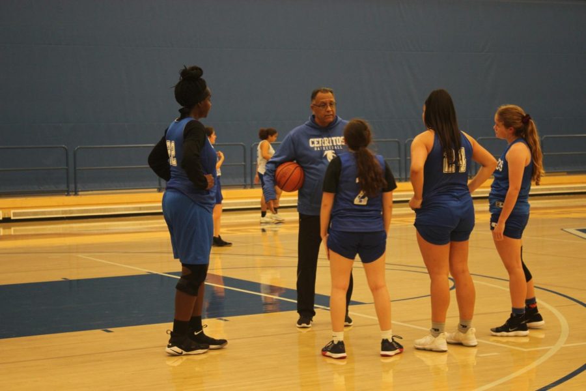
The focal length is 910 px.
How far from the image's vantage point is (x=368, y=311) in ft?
27.6

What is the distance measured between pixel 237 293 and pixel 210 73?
1522 cm

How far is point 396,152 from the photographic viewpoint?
83.7 ft

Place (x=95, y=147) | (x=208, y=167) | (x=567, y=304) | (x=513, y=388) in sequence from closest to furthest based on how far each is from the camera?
(x=513, y=388)
(x=208, y=167)
(x=567, y=304)
(x=95, y=147)

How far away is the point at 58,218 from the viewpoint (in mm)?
19422

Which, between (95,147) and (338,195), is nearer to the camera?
(338,195)

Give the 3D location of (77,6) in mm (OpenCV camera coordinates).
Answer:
(-5258, -4592, 22141)

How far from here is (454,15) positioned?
2709cm

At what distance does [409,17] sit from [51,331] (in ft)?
67.4

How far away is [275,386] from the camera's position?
5.86 metres

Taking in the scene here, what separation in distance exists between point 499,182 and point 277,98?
1812cm

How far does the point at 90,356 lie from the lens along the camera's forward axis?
676 centimetres

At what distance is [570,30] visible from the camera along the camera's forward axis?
28.5 m

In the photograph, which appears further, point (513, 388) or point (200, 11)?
point (200, 11)

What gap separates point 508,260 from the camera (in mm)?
7297

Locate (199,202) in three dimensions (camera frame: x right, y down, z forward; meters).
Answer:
(-0.69, 0.05, 6.72)

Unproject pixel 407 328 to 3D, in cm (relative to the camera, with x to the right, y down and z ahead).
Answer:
(96, 111, 759)

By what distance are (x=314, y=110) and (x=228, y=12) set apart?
17.2 meters

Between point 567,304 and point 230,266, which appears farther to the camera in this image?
point 230,266

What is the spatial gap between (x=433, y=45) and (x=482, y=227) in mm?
11851

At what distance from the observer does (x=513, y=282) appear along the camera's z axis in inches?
287

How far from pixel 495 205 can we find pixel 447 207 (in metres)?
0.93

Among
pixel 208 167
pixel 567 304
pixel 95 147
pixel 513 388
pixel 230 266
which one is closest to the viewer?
pixel 513 388
